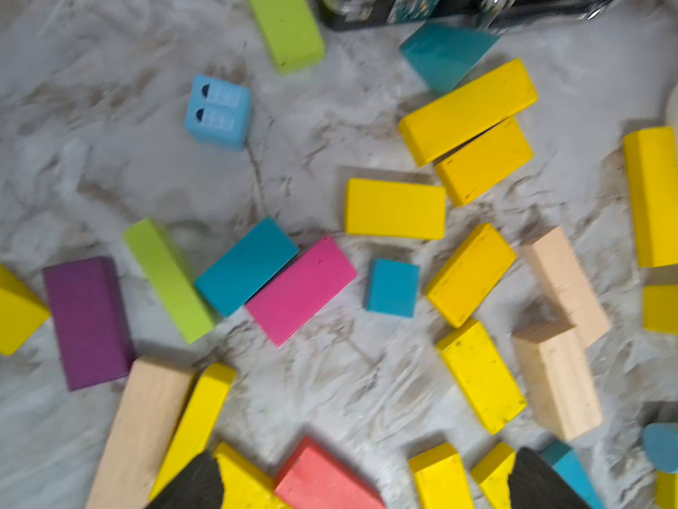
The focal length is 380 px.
Operator: From where this photo was taken, how far away is point <122, 49>? Round it.
Robot: 22 cm
Operator: Depth of point <563, 181> minus depth of point <381, 0>? Round it.
Robot: 5 cm
Operator: Say how far point <538, 332> is from point <563, 181>. Round it.
Robot: 10 cm
